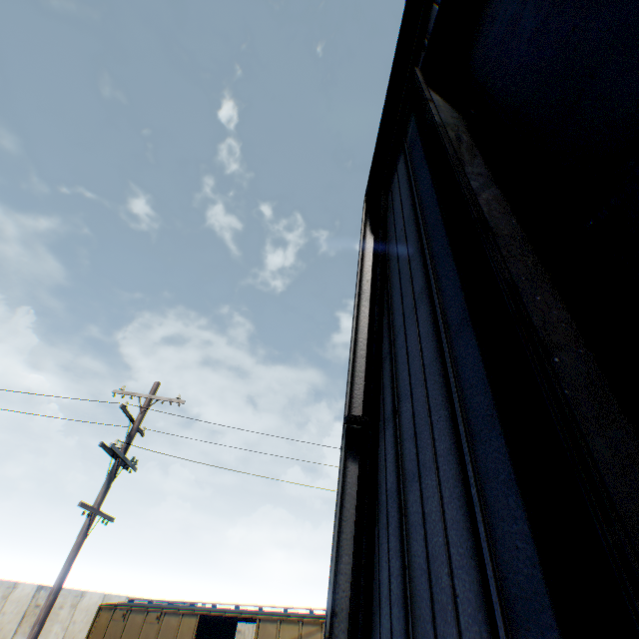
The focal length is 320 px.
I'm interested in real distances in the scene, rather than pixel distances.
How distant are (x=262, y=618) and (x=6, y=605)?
640 inches

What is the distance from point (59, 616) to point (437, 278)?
87.3 feet

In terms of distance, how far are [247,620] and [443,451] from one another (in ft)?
59.6

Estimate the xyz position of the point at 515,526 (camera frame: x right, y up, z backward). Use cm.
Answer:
(100, -105, -162)

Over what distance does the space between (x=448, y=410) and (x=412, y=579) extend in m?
1.44

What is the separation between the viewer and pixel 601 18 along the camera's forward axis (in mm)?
2270

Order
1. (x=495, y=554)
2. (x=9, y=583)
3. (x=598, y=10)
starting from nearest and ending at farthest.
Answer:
1. (x=495, y=554)
2. (x=598, y=10)
3. (x=9, y=583)

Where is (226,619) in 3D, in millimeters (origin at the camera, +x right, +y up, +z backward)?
(-4358, -14005, -14914)

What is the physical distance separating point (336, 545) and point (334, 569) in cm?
25

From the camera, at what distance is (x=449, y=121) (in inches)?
156

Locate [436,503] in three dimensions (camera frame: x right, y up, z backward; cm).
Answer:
(90, -141, -245)

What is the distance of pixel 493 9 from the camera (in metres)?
4.10

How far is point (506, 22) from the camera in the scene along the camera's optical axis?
12.1ft

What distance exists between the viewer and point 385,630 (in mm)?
2979

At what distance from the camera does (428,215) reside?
149 inches

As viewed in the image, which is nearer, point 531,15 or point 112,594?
point 531,15

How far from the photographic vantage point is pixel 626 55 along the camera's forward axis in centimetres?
201

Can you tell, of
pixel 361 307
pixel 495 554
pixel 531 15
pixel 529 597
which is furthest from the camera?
pixel 361 307

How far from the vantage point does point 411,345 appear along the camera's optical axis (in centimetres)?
359

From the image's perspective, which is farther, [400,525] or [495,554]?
[400,525]

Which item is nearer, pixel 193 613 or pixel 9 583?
pixel 193 613

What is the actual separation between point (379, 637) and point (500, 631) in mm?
2144

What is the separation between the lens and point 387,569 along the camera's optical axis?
318cm
